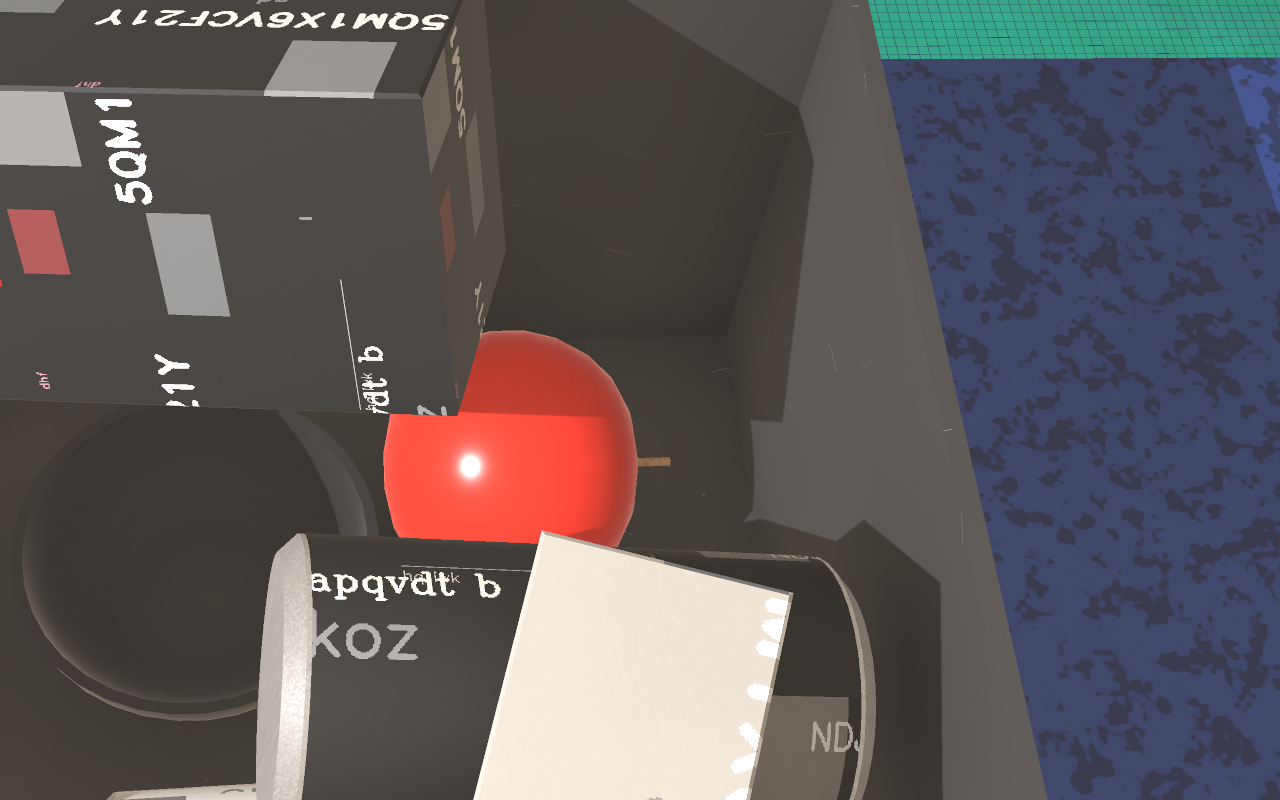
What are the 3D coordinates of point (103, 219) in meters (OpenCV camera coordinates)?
(-0.109, -0.037, 0.363)

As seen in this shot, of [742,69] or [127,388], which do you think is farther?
[742,69]

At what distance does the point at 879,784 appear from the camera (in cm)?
42.4

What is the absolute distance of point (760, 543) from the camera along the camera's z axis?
539mm

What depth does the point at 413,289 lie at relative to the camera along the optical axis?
366 millimetres

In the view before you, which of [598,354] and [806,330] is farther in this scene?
[598,354]

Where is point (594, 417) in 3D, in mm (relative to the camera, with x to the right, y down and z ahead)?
(-12, 5, 476)

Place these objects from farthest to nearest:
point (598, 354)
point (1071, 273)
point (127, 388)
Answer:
point (1071, 273)
point (598, 354)
point (127, 388)

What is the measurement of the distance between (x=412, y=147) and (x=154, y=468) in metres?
0.201

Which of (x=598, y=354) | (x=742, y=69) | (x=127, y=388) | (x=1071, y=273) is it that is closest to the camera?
(x=127, y=388)

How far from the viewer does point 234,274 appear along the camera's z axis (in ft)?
1.209

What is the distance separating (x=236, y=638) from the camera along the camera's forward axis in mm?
501

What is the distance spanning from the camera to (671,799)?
0.318 m

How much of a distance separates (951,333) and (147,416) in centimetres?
26.2

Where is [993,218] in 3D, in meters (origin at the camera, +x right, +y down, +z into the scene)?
(0.123, -0.063, 0.623)

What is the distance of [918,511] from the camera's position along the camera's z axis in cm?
39.0

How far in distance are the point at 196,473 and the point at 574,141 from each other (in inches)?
5.76

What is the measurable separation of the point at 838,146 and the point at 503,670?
17.0 centimetres

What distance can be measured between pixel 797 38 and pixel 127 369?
7.41 inches

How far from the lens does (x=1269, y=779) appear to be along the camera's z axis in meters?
0.528

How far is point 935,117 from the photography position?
2.111 ft

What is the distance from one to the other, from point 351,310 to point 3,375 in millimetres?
83
